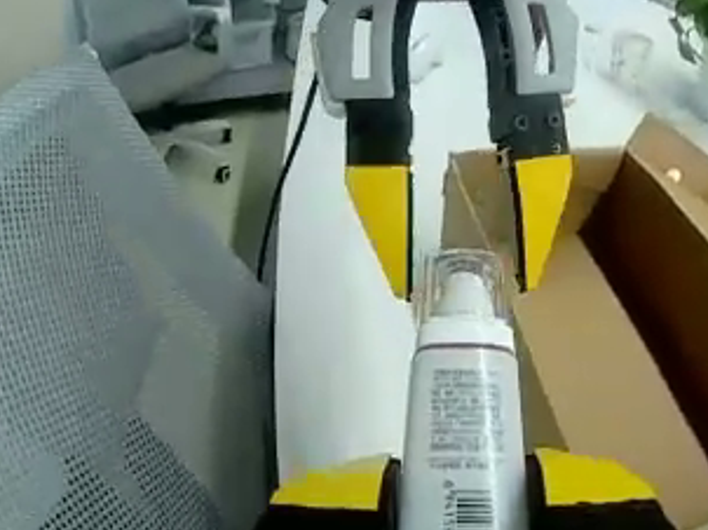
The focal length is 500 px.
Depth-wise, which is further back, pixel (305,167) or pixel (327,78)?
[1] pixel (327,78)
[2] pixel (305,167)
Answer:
2
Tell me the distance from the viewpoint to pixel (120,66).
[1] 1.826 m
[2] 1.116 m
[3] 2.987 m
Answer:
1
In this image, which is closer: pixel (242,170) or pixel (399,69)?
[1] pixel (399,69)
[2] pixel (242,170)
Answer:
1
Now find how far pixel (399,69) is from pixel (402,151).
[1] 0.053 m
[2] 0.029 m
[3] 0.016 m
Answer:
2
